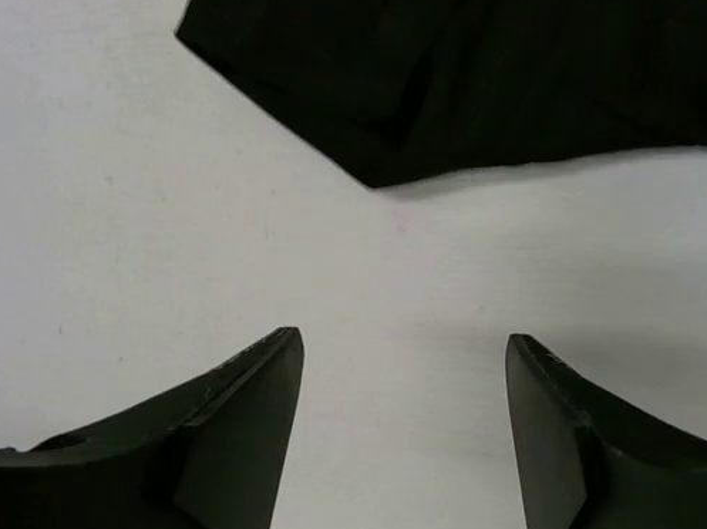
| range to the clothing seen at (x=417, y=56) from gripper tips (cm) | 14.2 |
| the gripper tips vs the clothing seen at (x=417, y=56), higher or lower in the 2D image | lower |
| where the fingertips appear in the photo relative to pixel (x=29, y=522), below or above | above |
